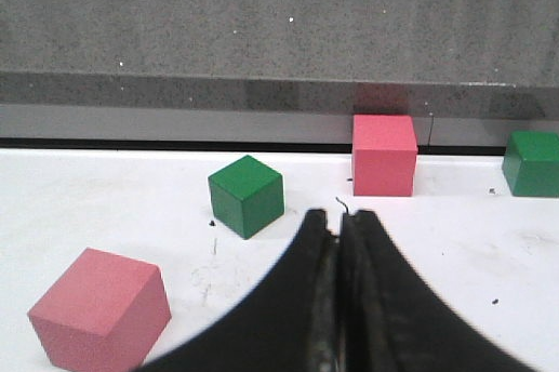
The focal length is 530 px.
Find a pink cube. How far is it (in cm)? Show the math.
Pixel: (102, 316)
Endpoints: (57, 366), (151, 264)
Size in pixels = sqrt((151 - 57)^2 + (366 - 264)^2) = 139 px
True size ≈ 9.2 cm
Depth = focal length * true size / size in pixels = 530 * 9.2 / 139 = 35.1 cm
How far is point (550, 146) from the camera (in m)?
0.529
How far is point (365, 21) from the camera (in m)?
0.660
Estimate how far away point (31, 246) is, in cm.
46.7
